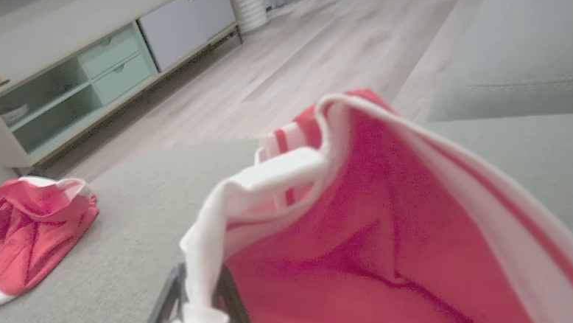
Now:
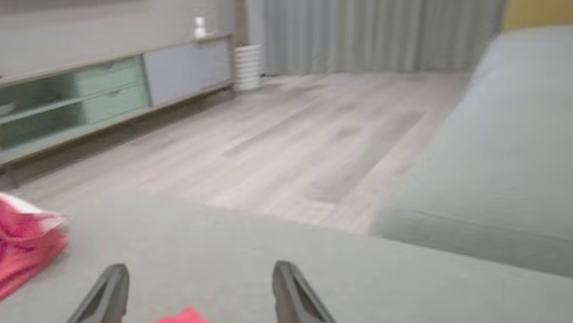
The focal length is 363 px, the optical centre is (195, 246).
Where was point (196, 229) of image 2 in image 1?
[229, 163]
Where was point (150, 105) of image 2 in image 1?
[158, 71]
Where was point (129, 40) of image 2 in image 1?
[123, 9]
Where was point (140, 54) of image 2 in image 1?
[136, 20]
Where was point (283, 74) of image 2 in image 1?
[291, 1]
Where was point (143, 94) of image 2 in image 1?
[149, 61]
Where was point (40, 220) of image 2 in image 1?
[63, 190]
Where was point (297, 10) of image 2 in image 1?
out of view
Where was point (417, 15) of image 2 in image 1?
out of view
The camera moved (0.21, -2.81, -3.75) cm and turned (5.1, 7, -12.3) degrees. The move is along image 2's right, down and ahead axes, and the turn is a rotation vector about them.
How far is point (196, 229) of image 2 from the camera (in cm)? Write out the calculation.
In image 1: (229, 163)
Lens distortion: small
Corrected for the turn = (229, 163) rotated by (-5.1, -7, 12.3) degrees = (198, 201)
Shift in y = 201 - 229 = -28 px
Pixels from centre = 201 - 246 = -45 px
Depth = (focal length · move down - pixels from centre · move ahead) / shift = (363 · (-2.81) - (-45) · (-3.75)) / (-28) = (-1020.03 - 168.75) / (-28) = -1188.78 / (-28) = 42.5 cm
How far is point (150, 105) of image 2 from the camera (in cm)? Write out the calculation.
In image 1: (158, 71)
Lens distortion: small
Corrected for the turn = (158, 71) rotated by (-5.1, -7, 12.3) degrees = (149, 99)
Shift in y = 99 - 105 = -6 px, too small to triangulate
Depth by eye ≈ 234.1 cm
